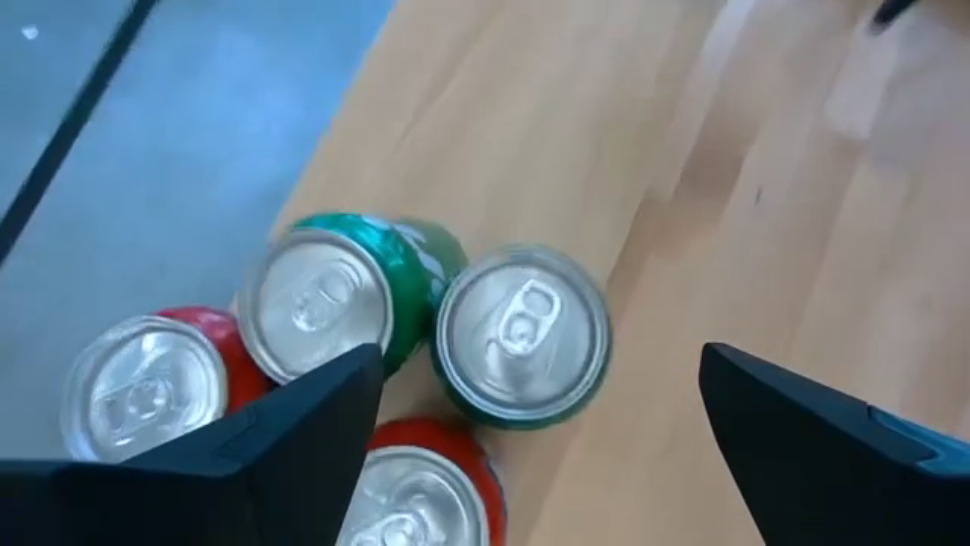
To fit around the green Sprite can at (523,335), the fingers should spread 5.8 cm.
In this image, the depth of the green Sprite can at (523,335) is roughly 15.7 cm.
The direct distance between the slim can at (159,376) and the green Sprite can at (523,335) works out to 12.3 cm.
